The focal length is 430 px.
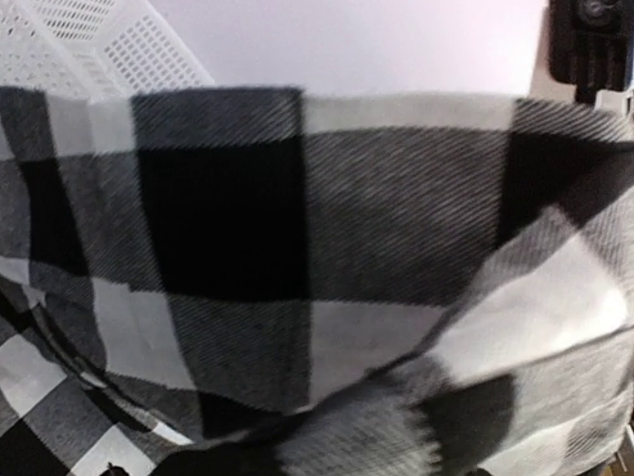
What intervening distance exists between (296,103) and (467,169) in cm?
3.4

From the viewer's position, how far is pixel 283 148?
0.281 feet

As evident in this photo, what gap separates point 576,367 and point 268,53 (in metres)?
0.584

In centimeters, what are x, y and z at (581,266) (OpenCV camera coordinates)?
(5.0, 0.5, 7.1)

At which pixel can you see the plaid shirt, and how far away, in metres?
[257,274], 0.101 metres

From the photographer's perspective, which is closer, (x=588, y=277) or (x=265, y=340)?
(x=588, y=277)

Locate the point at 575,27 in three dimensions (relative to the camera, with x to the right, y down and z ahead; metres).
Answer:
(0.095, -0.079, 0.129)

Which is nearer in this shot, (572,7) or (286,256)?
(286,256)

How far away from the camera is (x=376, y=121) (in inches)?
3.06

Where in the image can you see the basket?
[64, 28]

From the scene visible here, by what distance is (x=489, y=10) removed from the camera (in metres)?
0.526

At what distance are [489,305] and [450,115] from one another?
0.034 metres

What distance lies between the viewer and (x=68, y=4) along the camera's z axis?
396 millimetres

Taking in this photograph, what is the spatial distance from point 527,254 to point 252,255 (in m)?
0.059

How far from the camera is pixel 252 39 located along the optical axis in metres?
0.564

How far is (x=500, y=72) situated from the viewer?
0.550m

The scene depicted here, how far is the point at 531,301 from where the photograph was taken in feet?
0.226

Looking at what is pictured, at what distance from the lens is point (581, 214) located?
72mm

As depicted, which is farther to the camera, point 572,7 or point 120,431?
point 120,431
